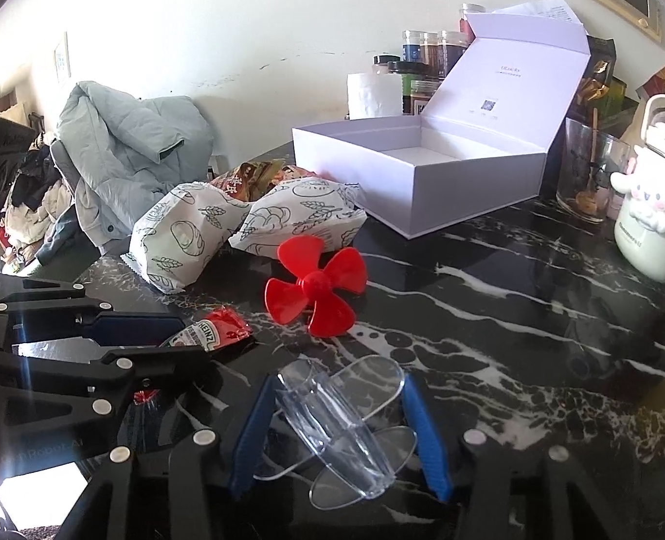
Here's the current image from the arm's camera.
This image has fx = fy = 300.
- How far from the camera would you say the spot at (152, 257) is in cm? Digits only.
= 17.9
- Give the depth of the spot at (552, 252) relative to the camera. Use cm. Digits only.
= 20.4
- What is the Euclidean distance between the spot at (536, 131) and the spot at (510, 373) in cm? Digits only.
= 32.0
- Work out how far the spot at (459, 74) is from the spot at (168, 234). Use cm. Digits only.
= 48.6
- From where the camera is, is the spot at (219, 460) the more distant one compared to the spot at (459, 74)? Answer yes or no.
= No
- which is nearer, the spot at (510, 373) or the spot at (536, 131)
= spot at (510, 373)
